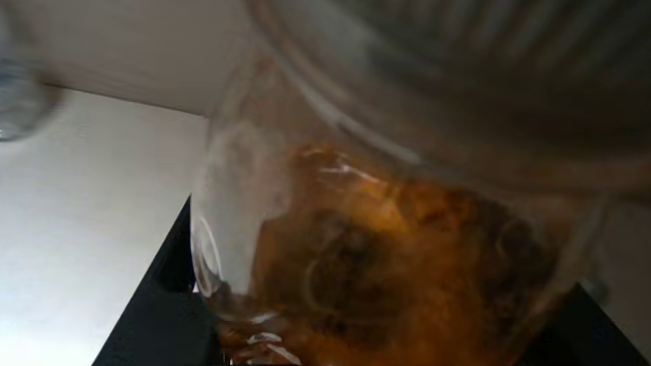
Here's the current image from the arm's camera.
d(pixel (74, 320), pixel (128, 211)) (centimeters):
9
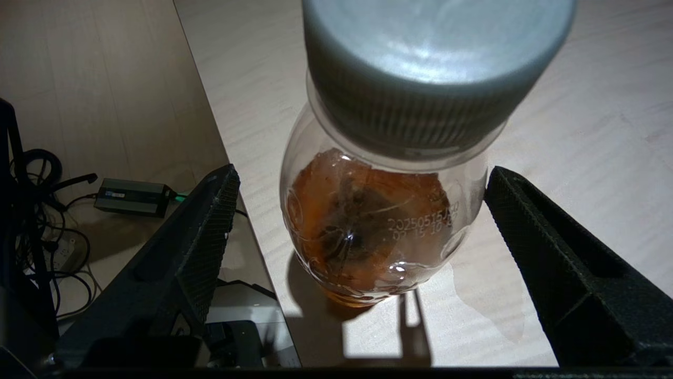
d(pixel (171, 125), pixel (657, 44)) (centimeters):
134
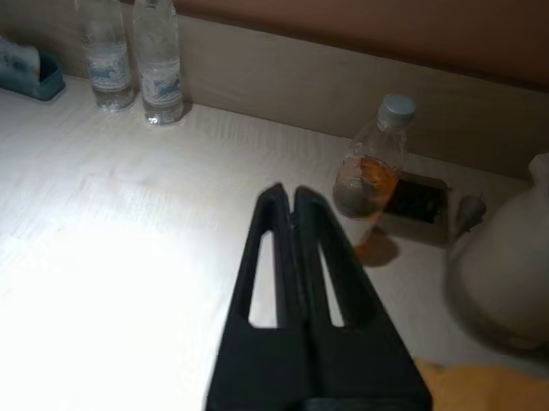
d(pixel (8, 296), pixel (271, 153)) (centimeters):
40
